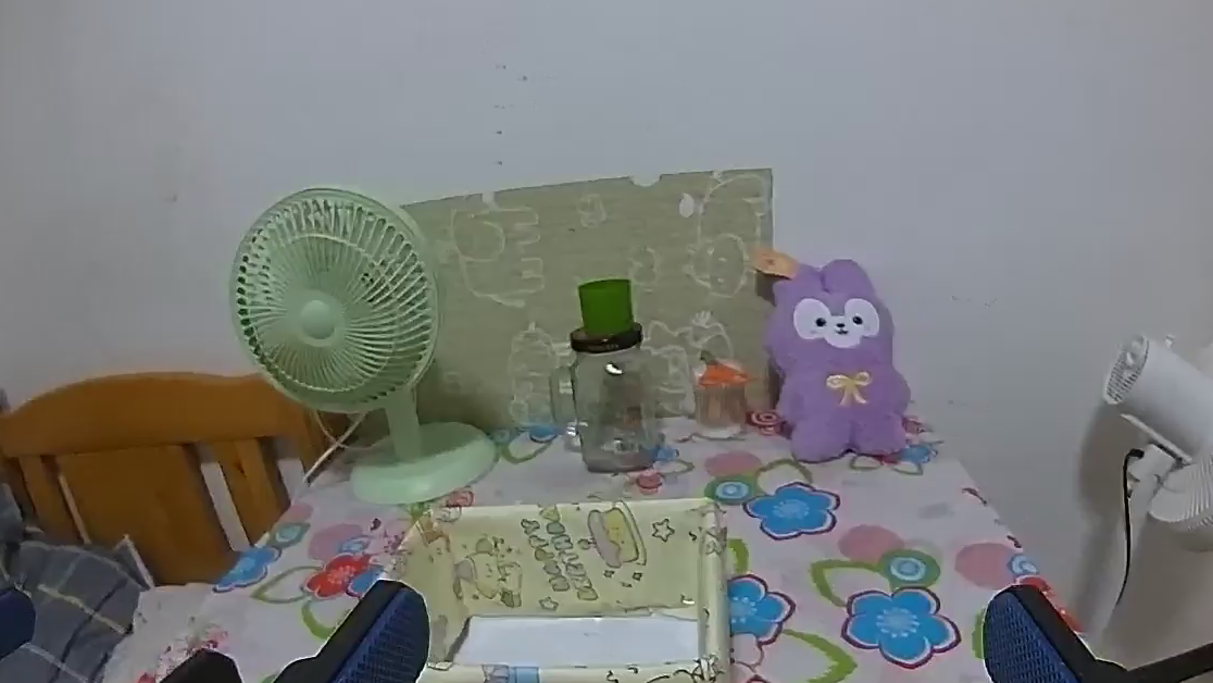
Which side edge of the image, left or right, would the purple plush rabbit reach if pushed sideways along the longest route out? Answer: Left
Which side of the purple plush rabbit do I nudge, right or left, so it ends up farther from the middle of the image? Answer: Left
